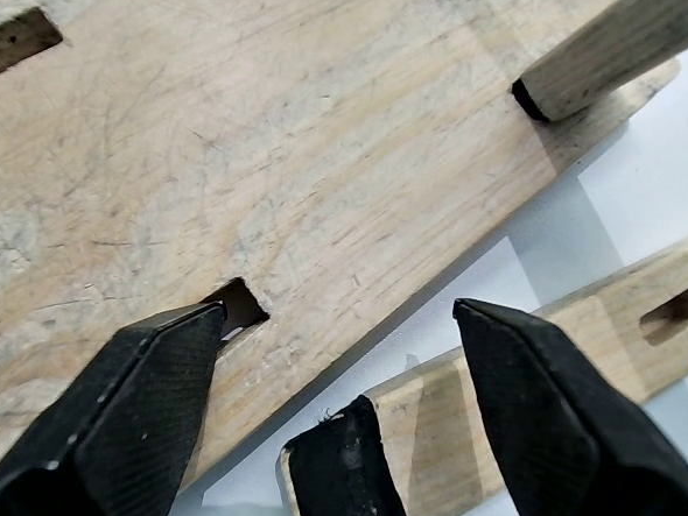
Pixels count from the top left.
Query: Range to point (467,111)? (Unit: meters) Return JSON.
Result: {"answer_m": 0.121}
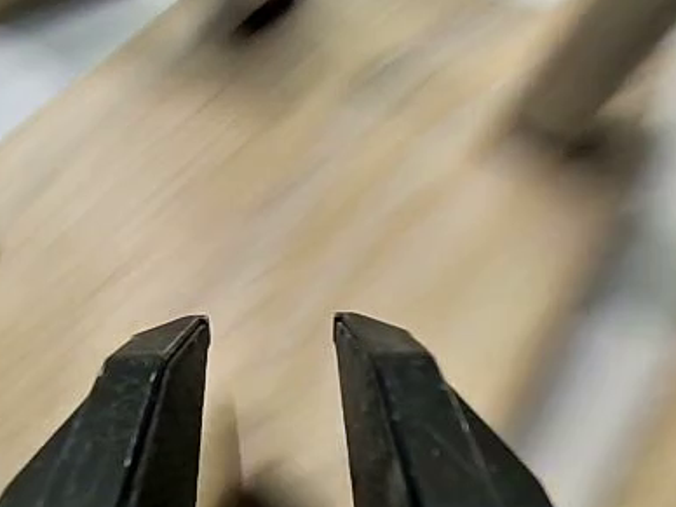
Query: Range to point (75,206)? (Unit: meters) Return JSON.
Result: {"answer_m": 0.148}
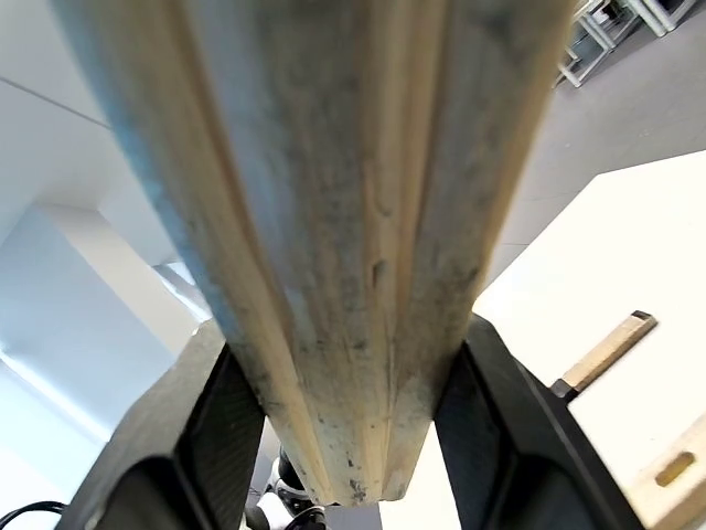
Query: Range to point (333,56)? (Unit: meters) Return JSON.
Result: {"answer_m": 0.036}
